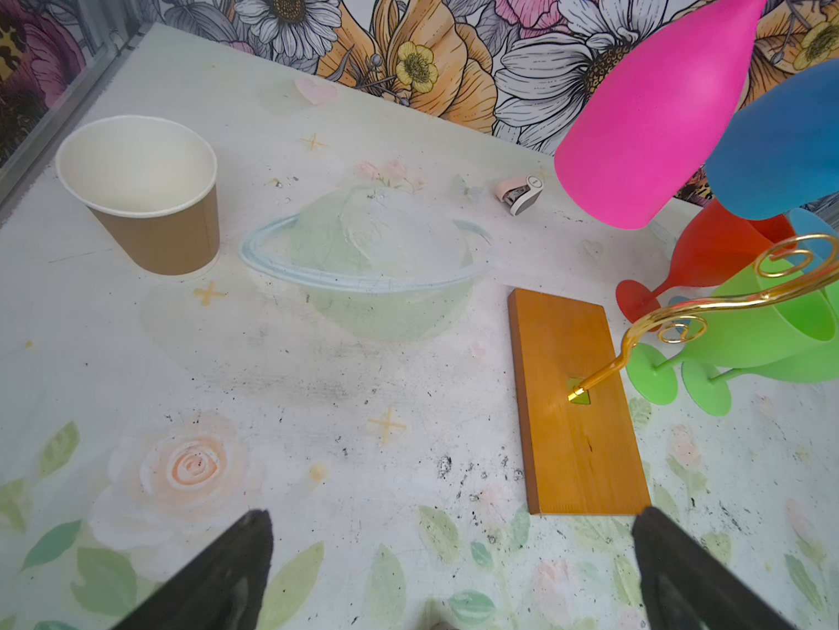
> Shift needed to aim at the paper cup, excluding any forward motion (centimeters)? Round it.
Move the gripper 24 centimetres left and 6 centimetres up.
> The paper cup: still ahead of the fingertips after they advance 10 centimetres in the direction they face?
yes
